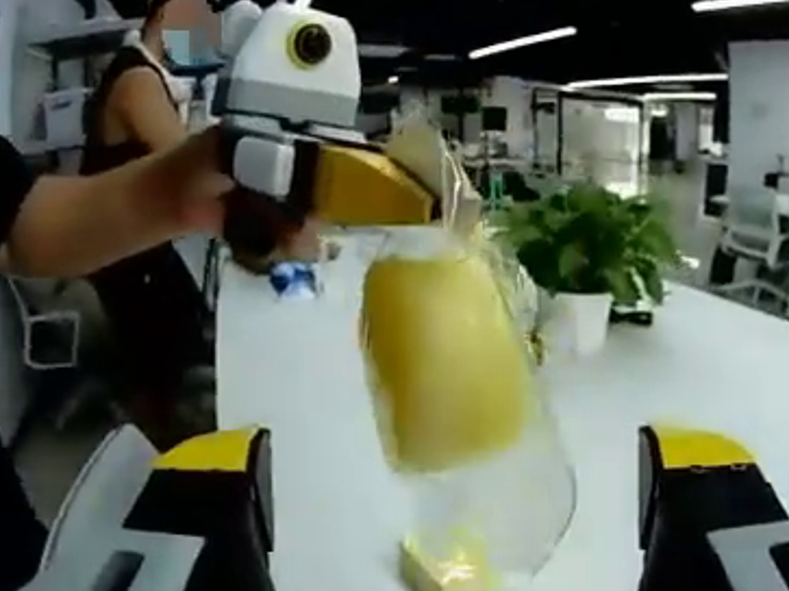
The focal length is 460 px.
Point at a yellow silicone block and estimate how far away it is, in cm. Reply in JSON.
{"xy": [453, 381], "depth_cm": 12.4}
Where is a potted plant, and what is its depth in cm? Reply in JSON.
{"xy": [596, 248], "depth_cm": 75.5}
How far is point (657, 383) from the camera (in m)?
0.706
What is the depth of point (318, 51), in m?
0.222
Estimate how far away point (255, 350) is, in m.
0.844
